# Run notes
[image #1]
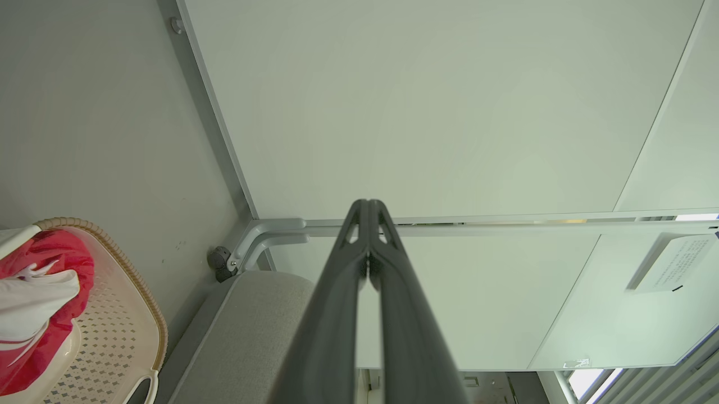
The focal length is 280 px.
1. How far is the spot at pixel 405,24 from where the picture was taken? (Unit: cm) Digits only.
59.4
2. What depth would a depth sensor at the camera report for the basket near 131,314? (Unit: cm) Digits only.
41.8
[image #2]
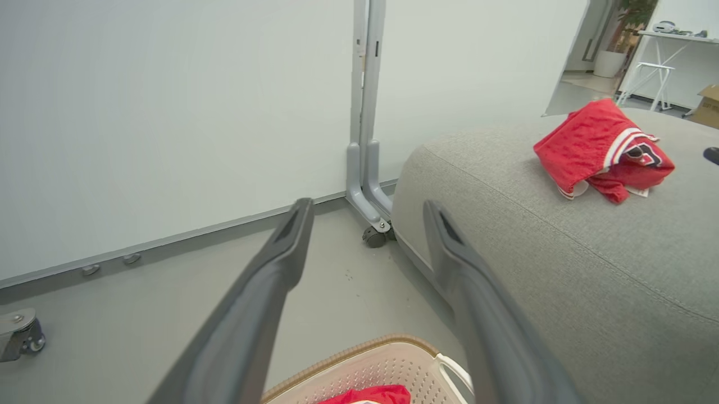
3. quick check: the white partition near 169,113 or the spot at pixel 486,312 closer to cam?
spot at pixel 486,312
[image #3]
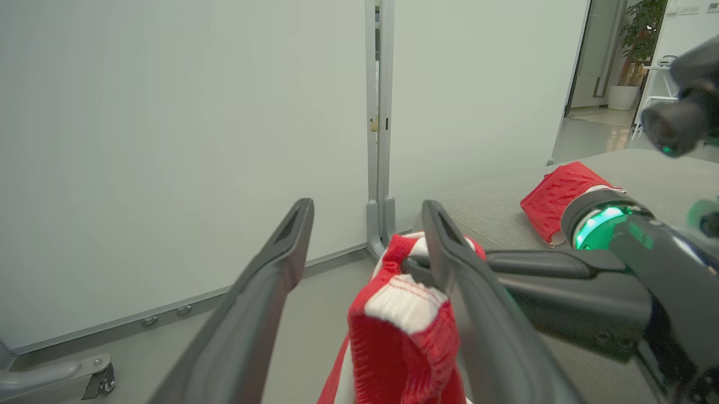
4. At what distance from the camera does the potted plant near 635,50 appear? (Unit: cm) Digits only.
387.2
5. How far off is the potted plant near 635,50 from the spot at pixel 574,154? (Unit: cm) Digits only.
317.9
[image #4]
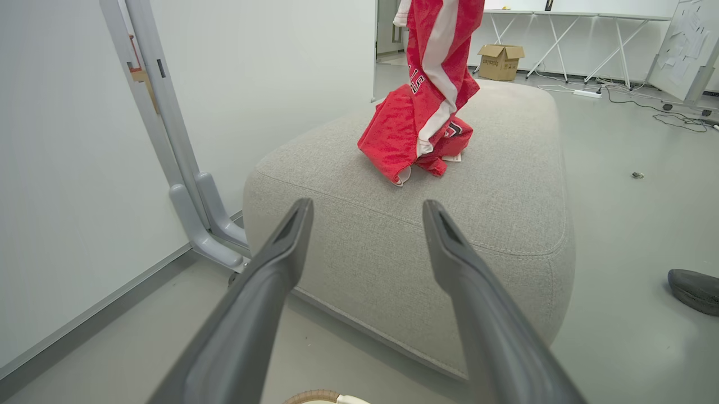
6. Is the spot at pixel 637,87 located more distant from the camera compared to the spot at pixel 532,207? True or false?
true
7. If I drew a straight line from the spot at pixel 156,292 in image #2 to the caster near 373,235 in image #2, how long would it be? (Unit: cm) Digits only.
53.6
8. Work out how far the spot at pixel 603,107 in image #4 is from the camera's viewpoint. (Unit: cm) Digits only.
203.2
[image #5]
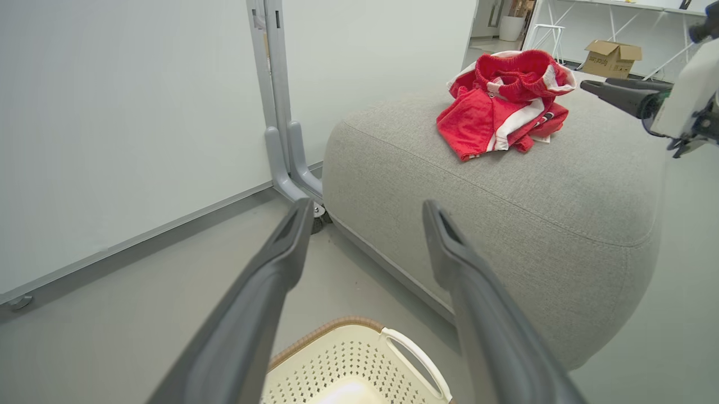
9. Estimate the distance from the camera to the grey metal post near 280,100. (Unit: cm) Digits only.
72.0
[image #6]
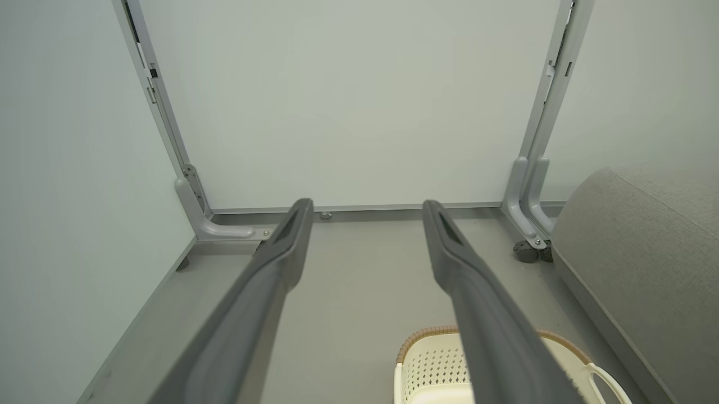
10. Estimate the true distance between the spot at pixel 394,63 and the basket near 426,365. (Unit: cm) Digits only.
64.6
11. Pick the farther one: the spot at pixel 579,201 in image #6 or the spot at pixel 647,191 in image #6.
spot at pixel 579,201 in image #6
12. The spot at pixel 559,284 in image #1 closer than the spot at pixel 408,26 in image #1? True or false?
false
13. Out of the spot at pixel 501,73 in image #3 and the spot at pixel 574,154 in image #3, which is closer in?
spot at pixel 501,73 in image #3
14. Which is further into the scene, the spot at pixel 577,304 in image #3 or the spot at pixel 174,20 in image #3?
spot at pixel 174,20 in image #3
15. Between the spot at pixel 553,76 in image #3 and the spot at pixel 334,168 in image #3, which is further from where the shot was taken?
spot at pixel 553,76 in image #3
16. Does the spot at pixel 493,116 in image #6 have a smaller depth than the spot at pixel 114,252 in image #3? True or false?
false
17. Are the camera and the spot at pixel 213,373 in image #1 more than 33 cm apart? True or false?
true
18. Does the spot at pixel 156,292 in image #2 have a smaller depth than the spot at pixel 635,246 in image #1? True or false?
true
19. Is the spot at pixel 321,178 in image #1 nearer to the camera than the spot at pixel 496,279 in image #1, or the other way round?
spot at pixel 321,178 in image #1
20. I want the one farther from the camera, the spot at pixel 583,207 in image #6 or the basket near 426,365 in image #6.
spot at pixel 583,207 in image #6
